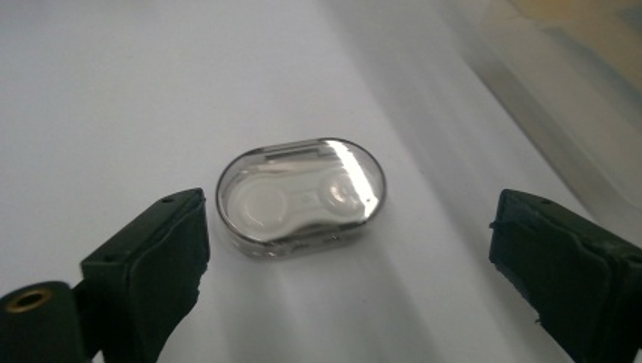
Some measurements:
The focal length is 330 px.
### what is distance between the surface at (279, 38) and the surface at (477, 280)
6.1 inches.

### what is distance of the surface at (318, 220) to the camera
5.1 inches.

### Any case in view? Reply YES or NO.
YES.

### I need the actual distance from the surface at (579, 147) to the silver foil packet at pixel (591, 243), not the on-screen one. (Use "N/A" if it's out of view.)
N/A

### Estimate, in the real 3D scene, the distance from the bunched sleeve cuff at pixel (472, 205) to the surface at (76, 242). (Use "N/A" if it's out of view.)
N/A

